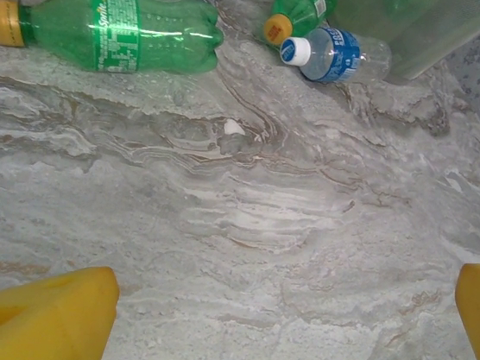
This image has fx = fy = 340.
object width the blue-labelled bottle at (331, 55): 60 mm.
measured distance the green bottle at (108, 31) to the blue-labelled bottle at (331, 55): 232 mm.
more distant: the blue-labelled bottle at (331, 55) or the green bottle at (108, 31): The blue-labelled bottle.
